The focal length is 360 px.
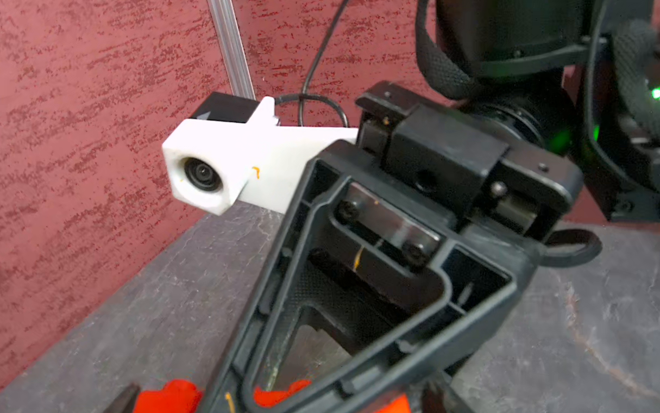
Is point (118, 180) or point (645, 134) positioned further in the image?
point (118, 180)

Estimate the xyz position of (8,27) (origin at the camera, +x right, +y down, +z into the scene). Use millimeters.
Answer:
(-390, -203, 391)

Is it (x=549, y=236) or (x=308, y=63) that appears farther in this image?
(x=308, y=63)

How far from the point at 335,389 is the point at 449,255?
1.61 inches

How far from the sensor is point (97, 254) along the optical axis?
0.53m

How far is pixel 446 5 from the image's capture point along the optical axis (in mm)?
142

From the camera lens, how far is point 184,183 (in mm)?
159

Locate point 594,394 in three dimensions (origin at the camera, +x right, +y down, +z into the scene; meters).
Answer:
(0.228, 0.153, 0.360)

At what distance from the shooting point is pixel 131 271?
1.920ft

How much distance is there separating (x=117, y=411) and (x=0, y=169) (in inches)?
19.46

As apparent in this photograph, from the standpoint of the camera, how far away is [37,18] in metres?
0.42

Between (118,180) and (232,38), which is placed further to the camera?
(232,38)

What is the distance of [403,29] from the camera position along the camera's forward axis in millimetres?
565

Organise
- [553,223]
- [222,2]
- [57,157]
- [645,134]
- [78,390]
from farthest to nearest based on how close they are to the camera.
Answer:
[222,2] > [57,157] > [78,390] > [645,134] > [553,223]

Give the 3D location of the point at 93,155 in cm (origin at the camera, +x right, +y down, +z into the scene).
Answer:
(-35.3, -7.1, 50.4)

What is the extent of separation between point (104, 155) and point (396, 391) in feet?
1.89

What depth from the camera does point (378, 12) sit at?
0.57m

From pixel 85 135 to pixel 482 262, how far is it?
1.865ft

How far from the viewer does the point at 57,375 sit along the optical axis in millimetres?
441

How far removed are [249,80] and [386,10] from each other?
1.030ft

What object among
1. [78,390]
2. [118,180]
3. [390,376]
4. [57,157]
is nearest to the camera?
[390,376]

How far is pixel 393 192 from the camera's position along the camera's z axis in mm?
107

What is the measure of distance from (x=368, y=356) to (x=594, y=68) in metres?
0.13
